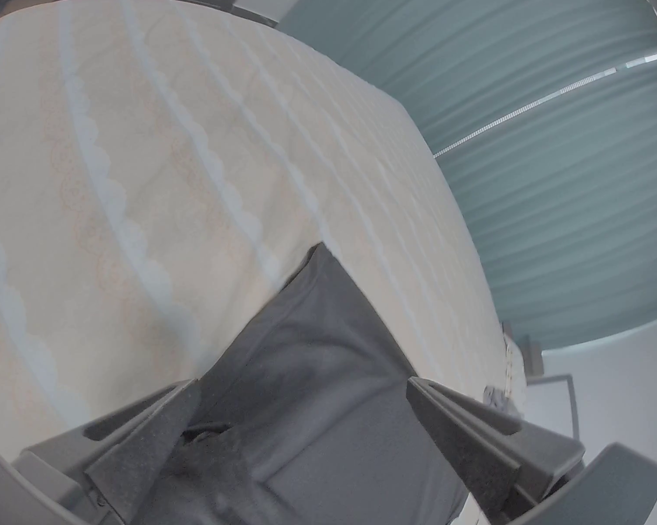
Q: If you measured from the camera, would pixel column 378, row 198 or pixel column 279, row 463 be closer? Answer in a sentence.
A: In the depth comparison of pixel column 378, row 198 and pixel column 279, row 463, the closer one is pixel column 279, row 463.
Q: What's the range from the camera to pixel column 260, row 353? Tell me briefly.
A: Pixel column 260, row 353 sits 13.5 centimeters from the camera.
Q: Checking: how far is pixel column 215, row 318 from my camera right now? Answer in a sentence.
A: From the lens, pixel column 215, row 318 is about 12.6 centimeters away.
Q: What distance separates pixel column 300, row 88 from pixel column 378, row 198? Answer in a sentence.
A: The distance separating pixel column 300, row 88 and pixel column 378, row 198 is roughly 21.3 centimeters.
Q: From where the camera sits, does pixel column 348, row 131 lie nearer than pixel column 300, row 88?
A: Nope.
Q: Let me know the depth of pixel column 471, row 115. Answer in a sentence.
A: In camera coordinates, pixel column 471, row 115 has a depth of 110.0 centimeters.
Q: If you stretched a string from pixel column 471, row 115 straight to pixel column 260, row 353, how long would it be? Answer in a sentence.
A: The distance of pixel column 471, row 115 from pixel column 260, row 353 is about 161.2 centimeters.
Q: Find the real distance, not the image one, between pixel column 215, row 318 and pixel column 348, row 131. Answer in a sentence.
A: Going straight from pixel column 215, row 318 to pixel column 348, row 131 covers 36.8 centimeters.
